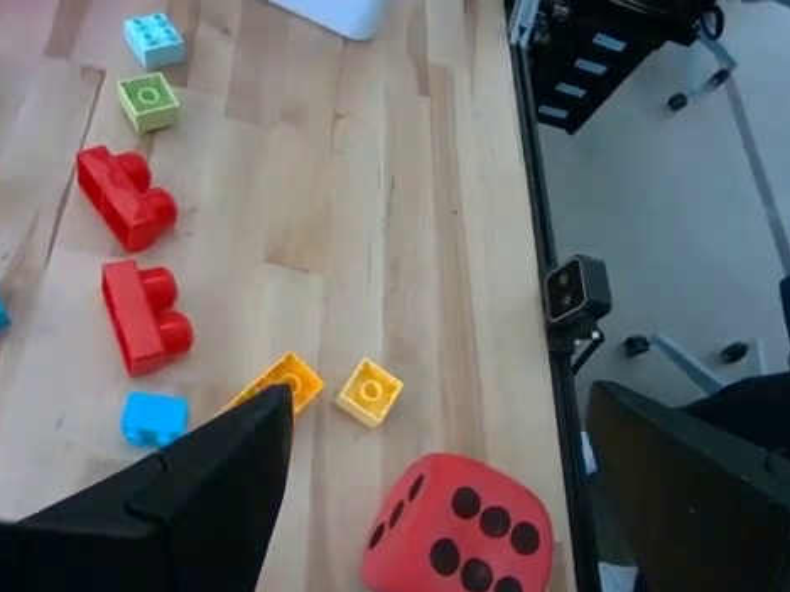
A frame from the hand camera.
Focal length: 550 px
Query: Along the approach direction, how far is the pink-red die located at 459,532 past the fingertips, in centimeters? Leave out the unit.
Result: 12.7
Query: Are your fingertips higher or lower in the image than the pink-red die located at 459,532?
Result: higher
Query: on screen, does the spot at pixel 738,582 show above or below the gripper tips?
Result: below
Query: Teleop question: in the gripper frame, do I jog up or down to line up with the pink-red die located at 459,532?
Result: down
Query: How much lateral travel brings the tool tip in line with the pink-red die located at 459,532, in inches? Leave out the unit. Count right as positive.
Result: 0.9
